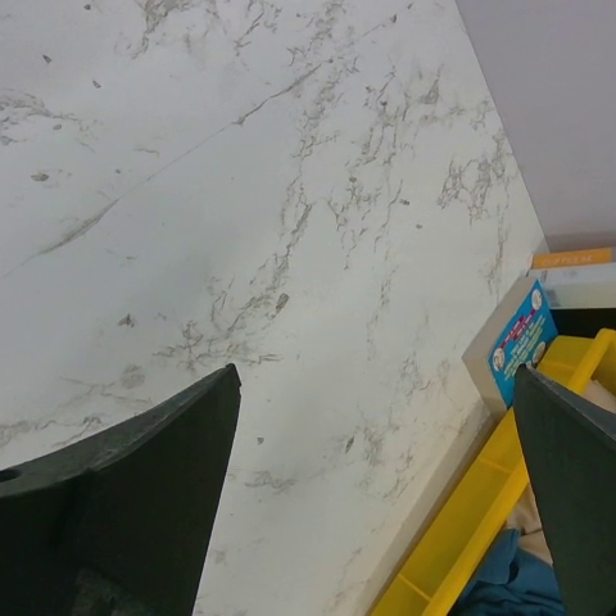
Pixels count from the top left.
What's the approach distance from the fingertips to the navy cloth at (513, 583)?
1 centimeter.

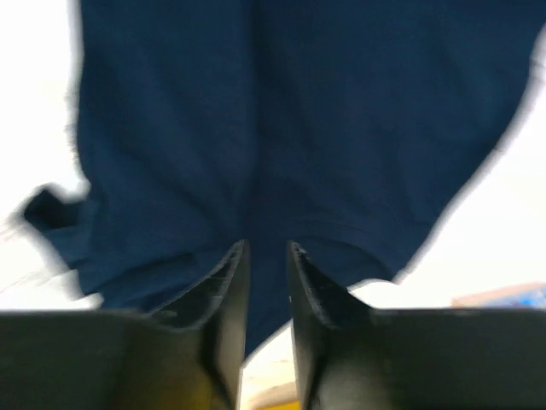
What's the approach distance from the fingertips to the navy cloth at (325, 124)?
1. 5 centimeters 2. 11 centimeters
2

